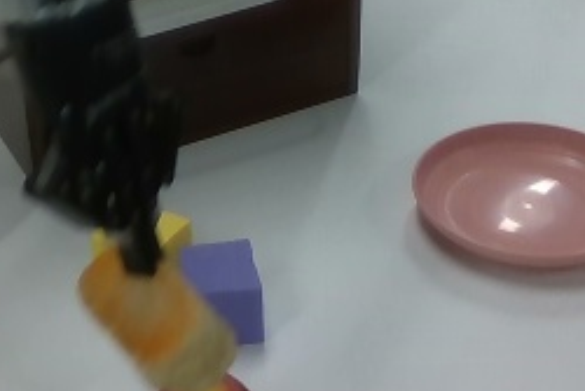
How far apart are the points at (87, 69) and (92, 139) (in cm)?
4.9
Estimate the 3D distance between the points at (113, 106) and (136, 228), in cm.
7.6
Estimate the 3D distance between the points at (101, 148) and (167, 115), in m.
0.063
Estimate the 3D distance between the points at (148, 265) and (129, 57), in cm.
13.6
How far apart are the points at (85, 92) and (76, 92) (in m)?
0.005
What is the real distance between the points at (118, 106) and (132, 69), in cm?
3.9
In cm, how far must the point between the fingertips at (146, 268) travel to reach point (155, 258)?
1.0
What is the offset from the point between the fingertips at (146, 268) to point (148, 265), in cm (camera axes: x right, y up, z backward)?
0.1, 0.3, 1.4
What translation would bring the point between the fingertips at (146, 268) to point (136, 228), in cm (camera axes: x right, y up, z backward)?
-0.7, 2.6, 2.3
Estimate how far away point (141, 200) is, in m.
0.843
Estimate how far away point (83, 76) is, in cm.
78.0
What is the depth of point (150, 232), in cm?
84.9
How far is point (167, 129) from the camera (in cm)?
85.6
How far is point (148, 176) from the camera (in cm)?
84.4
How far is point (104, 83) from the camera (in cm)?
78.3
